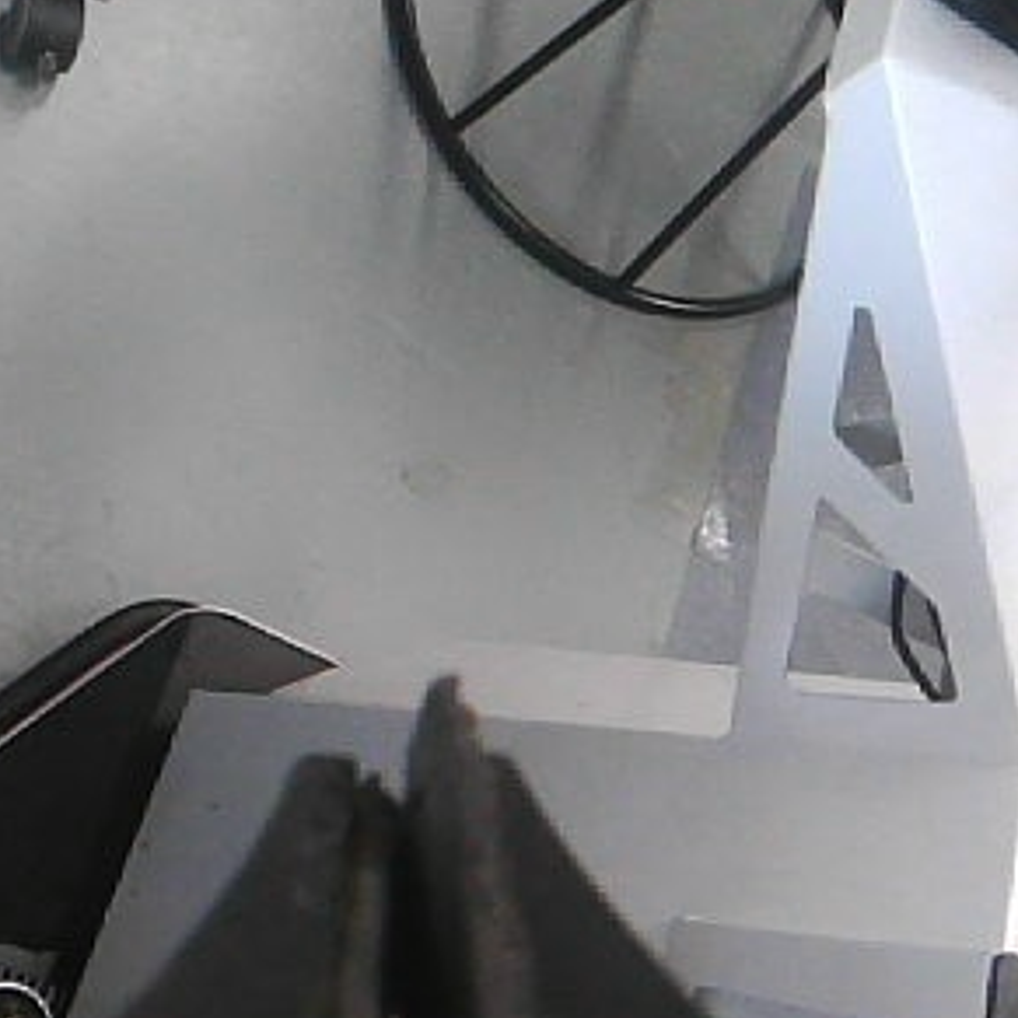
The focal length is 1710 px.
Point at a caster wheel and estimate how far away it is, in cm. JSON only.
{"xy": [33, 29], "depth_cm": 102.4}
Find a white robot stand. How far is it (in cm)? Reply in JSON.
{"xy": [1009, 428], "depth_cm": 44.2}
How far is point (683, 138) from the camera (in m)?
1.33
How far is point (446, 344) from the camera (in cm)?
116.1
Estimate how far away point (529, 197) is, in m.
1.24
